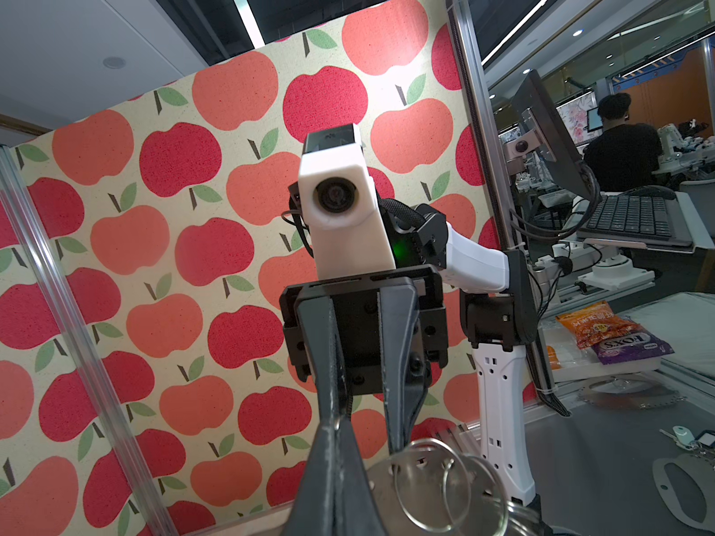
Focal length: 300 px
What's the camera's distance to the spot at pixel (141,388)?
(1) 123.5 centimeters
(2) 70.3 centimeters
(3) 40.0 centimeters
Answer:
(2)
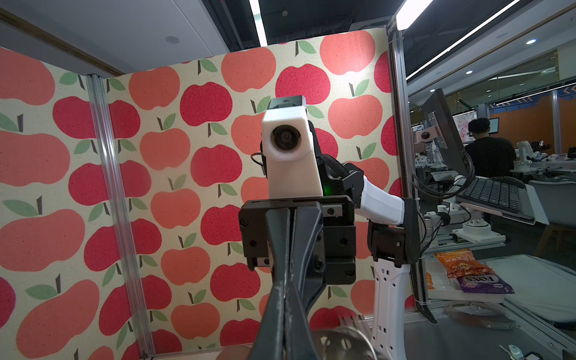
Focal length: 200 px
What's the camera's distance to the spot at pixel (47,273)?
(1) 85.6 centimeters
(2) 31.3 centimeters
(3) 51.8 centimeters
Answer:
(3)
